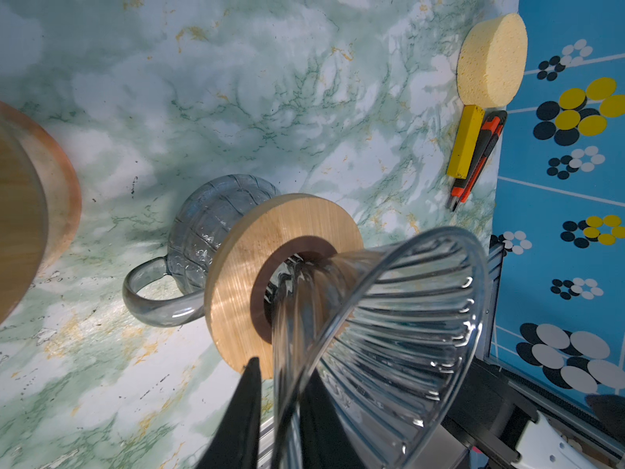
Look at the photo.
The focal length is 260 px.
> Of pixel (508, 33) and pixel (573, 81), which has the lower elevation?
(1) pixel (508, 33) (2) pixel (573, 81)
1
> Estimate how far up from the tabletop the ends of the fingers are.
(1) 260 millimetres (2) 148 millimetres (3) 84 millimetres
2
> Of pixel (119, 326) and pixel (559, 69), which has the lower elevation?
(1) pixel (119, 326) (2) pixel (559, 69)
1
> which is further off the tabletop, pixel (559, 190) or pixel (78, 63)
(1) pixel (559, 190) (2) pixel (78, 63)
1
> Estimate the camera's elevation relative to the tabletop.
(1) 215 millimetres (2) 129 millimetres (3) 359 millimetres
1
